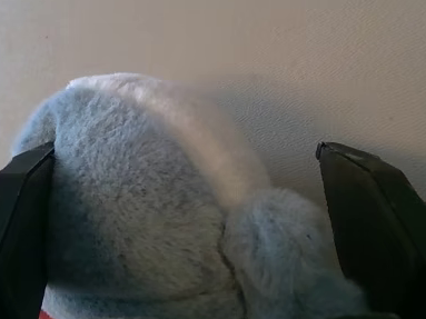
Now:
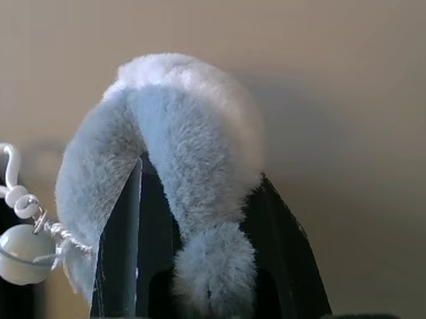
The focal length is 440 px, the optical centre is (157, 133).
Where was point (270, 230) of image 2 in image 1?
on the gripper
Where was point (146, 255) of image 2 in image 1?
on the gripper
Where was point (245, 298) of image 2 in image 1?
on the gripper
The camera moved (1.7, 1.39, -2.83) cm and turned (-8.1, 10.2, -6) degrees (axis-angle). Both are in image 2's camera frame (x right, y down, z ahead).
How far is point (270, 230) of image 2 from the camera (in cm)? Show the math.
In image 1: it moves with the camera, so can't triangulate
Depth by eye ~ 9.1 cm
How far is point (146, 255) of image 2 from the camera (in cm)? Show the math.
In image 1: it moves with the camera, so can't triangulate
Depth by eye ~ 8.5 cm
